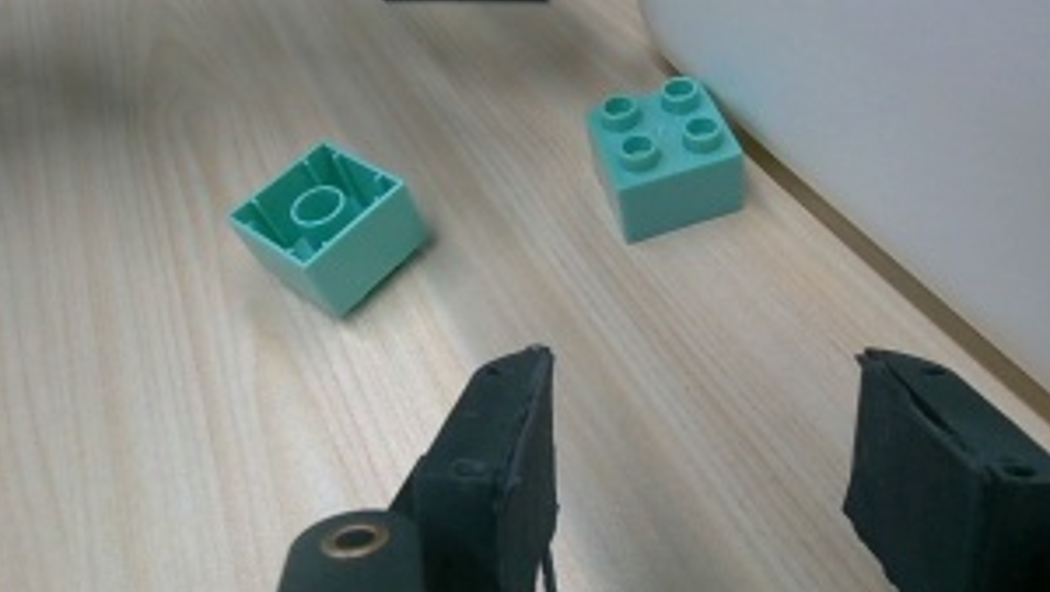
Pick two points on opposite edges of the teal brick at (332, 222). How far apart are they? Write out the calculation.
True size: about 3.6 cm
Edges: (285, 172), (383, 277)
Apparent size = sqrt((383 - 285)^2 + (277 - 172)^2) = 144 px
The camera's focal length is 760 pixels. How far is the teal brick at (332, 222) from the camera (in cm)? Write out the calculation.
Depth = focal length * true size / apparent size = 760 * 3.6 / 144 = 19.0 cm
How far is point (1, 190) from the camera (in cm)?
23.2
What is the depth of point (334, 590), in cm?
6.0
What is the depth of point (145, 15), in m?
0.28
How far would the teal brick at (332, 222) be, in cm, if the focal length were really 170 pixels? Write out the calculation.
Depth = focal length * true size / apparent size = 170 * 3.6 / 144 = 4.2 cm
